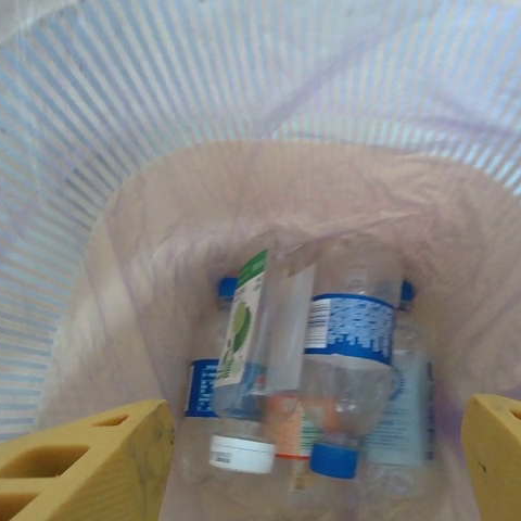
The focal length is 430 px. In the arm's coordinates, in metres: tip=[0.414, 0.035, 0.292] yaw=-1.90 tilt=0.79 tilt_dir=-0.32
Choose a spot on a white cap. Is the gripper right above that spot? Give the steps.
White cap: pixel (242, 455)
Going straight down, the gripper lands at: (321, 416)
Error right in the image ≈ -0.047 m
Error up in the image ≈ -0.021 m
Image right, in the arm's axes = (cos(yaw), sin(yaw)) = (cos(-1.90), sin(-1.90)) = (-0.323, -0.946)
Image up, in the arm's axes = (-sin(yaw), cos(yaw)) = (0.946, -0.323)
Move = error right × image right + error up × image up = -0.047 × (-0.323, -0.946) + (-0.021) × (0.946, -0.323) = (-0.005, 0.051) m
Goal = tip + move = (0.414, 0.035) + (-0.005, 0.051) = (0.409, 0.086) m
Length of the move = √((-0.005)² + 0.051²) = 0.051 m
Lined up (within 0.02 m)? 0.051 ≥ 0.02, so no
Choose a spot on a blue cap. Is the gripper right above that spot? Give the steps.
Blue cap: pixel (334, 460)
Going straight down, the gripper lands at: (321, 416)
Error right in the image ≈ 0.008 m
Error up in the image ≈ -0.026 m
Image right, in the arm's axes = (cos(yaw), sin(yaw)) = (cos(-1.90), sin(-1.90)) = (-0.323, -0.946)
Image up, in the arm's axes = (-sin(yaw), cos(yaw)) = (0.946, -0.323)
Move = error right × image right + error up × image up = 0.008 × (-0.323, -0.946) + (-0.026) × (0.946, -0.323) = (-0.027, 0.001) m
Goal = tip + move = (0.414, 0.035) + (-0.027, 0.001) = (0.387, 0.036) m
Length of the move = √((-0.027)² + 0.001²) = 0.027 m
Lined up (within 0.02 m)? 0.027 ≥ 0.02, so no
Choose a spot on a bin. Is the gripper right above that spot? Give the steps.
Bin: pixel (65, 185)
Going straight down, the gripper lands at: (321, 416)
Error right in the image ≈ -0.106 m
Error up in the image ≈ 0.093 m
Image right, in the arm's axes = (cos(yaw), sin(yaw)) = (cos(-1.90), sin(-1.90)) = (-0.323, -0.946)
Image up, in the arm's axes = (-sin(yaw), cos(yaw)) = (0.946, -0.323)
Move = error right × image right + error up × image up = -0.106 × (-0.323, -0.946) + 0.093 × (0.946, -0.323) = (0.122, 0.070) m
Goal = tip + move = (0.414, 0.035) + (0.122, 0.070) = (0.536, 0.105) m
Length of the move = √(0.122² + 0.070²) = 0.141 m
Lined up (within 0.02 m)? 0.141 ≥ 0.02, so no
